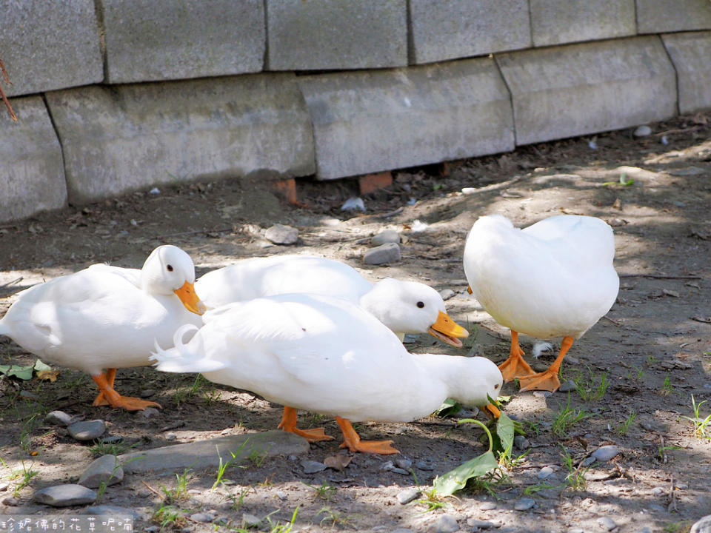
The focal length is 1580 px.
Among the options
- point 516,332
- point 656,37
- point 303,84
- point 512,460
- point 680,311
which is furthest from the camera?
point 656,37

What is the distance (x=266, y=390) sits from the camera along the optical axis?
6008 millimetres

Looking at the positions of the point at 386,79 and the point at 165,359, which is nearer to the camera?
the point at 165,359

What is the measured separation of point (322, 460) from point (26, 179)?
5862 millimetres

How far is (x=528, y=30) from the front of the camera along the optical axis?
15.3 meters

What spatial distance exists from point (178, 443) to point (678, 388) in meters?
2.44

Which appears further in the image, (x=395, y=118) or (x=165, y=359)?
(x=395, y=118)

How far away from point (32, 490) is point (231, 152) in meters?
7.68

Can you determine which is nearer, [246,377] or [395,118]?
[246,377]

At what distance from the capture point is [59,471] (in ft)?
19.3

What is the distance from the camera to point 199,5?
12.3 metres

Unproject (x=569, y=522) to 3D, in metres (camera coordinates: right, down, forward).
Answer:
(0.72, 0.87, 5.34)

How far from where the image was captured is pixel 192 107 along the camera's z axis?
41.8 feet

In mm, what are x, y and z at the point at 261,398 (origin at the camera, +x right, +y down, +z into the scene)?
(-442, 623, 7430)

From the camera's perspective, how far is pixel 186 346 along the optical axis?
20.3ft

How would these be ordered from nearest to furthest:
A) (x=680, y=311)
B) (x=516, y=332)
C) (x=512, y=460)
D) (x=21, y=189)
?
(x=512, y=460) < (x=516, y=332) < (x=680, y=311) < (x=21, y=189)

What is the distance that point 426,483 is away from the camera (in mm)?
5875

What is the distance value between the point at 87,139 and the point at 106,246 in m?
1.08

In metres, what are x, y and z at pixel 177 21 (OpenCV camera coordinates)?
(-1.38, -1.90, 12.23)

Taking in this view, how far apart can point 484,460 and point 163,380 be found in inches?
101

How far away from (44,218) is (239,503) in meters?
6.64

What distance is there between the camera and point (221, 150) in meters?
12.9

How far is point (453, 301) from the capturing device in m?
9.50
